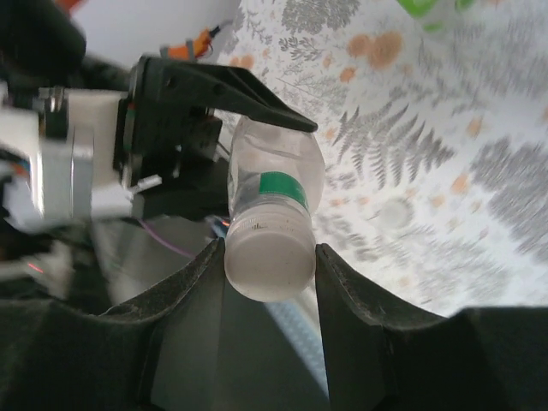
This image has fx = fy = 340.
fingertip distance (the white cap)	2.0 centimetres
